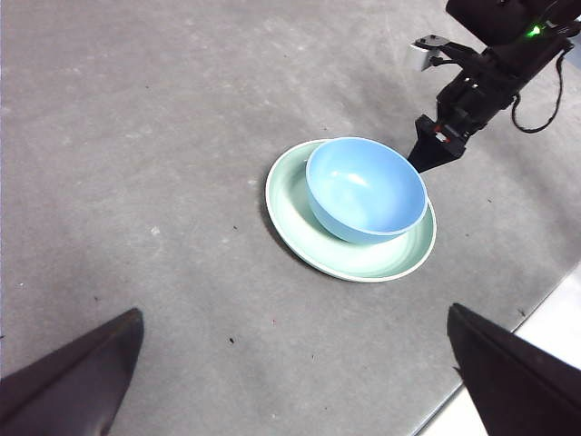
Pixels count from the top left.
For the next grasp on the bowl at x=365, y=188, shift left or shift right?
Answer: Right.
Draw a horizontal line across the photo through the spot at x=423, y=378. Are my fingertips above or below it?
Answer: Above.
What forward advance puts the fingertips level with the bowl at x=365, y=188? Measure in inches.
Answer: Roughly 14.9in.
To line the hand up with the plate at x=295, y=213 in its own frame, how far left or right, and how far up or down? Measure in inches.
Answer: 0.1in left / 3.4in down.
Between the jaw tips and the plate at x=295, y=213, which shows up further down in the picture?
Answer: The jaw tips.
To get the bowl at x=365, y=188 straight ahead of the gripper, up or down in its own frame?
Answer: Down.
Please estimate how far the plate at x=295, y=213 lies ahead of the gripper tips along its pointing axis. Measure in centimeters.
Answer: Roughly 33.0cm.
